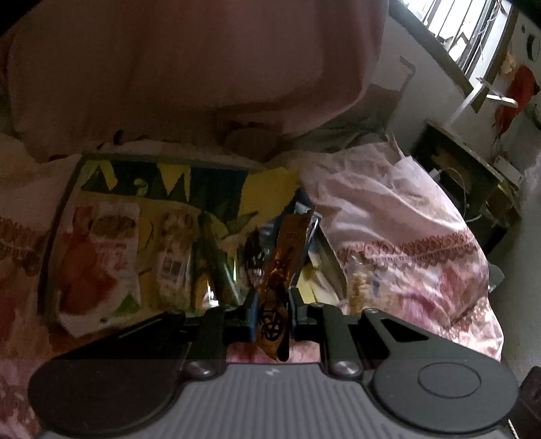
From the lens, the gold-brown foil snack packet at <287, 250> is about 14.2 centimetres away.
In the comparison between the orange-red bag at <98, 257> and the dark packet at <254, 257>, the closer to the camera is the orange-red bag.
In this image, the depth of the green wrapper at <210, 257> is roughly 26.8 centimetres.
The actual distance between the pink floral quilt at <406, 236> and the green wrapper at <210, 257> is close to 34.9 centimetres.
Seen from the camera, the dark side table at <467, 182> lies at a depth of 66.2 centimetres.
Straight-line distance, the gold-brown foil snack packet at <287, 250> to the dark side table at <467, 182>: 86.0 centimetres.
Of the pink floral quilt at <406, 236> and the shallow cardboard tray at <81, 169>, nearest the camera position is the shallow cardboard tray.
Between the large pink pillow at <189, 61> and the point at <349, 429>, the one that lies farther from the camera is the large pink pillow at <189, 61>.
